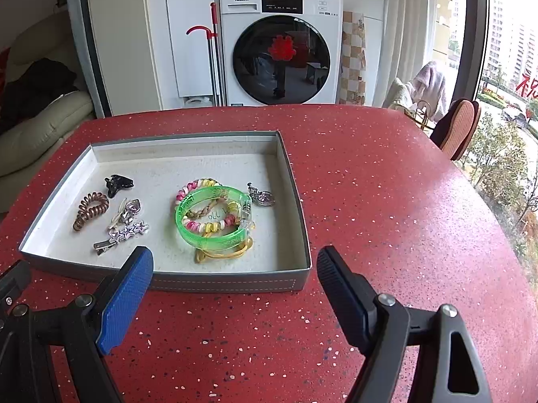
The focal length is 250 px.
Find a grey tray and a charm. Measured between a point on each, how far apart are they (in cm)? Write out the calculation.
Grey tray: at (233, 282), depth ~ 17.6 cm
Charm: at (261, 196), depth ~ 26.6 cm
Difference across the image ~ 6.8 cm
Depth difference = 26.6 - 17.6 = 9.0 cm
Total distance = sqrt(difference across the image**2 + depth difference**2) = sqrt(6.8**2 + 9.0**2) = 11.3 cm
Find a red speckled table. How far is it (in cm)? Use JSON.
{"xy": [381, 192], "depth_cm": 27.4}
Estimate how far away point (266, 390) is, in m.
0.13
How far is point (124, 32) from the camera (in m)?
0.78
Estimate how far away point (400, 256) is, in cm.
20.1
